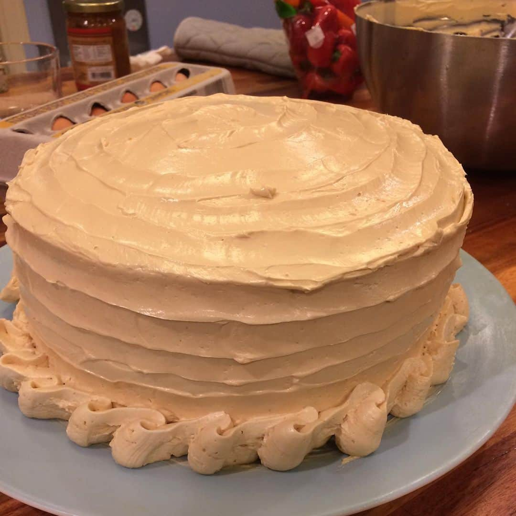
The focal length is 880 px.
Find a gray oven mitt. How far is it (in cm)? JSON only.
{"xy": [233, 45], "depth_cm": 119.7}
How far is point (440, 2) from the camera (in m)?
0.970
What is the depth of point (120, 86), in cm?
95.0
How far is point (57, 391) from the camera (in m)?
0.612
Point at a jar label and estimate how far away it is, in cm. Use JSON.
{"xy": [92, 56], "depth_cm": 98.8}
